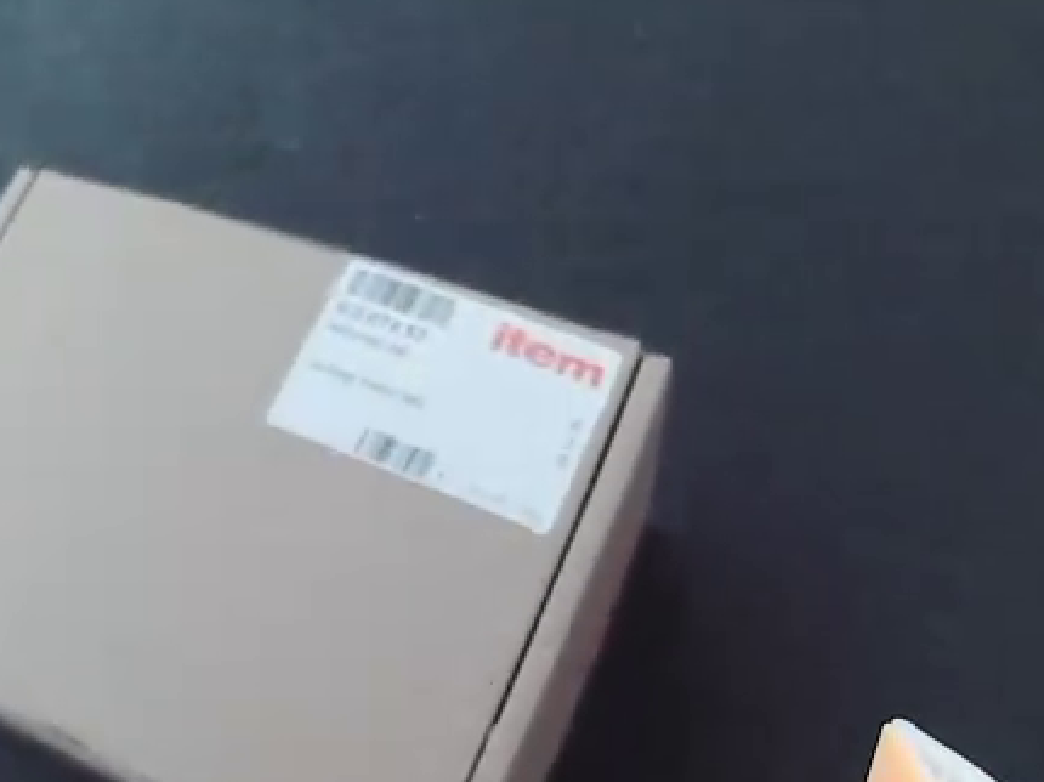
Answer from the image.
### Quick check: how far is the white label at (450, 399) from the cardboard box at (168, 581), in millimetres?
72 mm.

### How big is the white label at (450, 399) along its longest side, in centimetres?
6.8 cm.

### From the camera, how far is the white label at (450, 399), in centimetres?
28.9 cm.

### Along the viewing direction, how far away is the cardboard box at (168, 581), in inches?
11.3 in.

